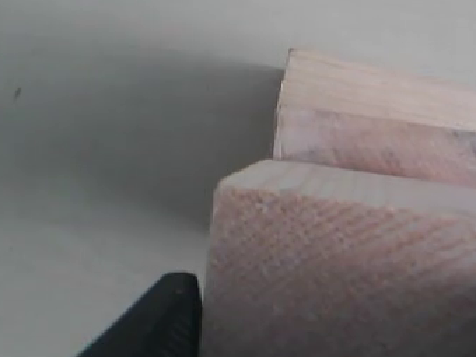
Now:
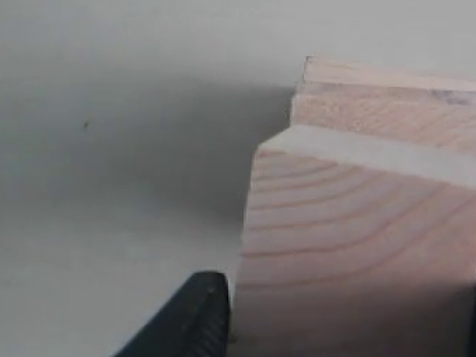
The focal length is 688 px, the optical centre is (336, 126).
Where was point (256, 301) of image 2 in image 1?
moved
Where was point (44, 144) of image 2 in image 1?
out of view
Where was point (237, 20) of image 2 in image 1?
out of view
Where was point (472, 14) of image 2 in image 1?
out of view
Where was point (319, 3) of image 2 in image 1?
out of view
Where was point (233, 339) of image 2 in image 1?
on the gripper
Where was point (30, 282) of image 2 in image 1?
out of view
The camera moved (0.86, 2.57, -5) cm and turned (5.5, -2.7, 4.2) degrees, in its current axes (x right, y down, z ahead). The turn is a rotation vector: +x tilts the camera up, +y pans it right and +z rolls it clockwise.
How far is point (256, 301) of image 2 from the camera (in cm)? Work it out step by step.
Match in image 1: it moved, so can't triangulate
Depth by eye ≈ 11.4 cm
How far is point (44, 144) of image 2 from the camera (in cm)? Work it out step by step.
Match in image 1: out of view, so can't triangulate
Depth by eye ≈ 35.1 cm
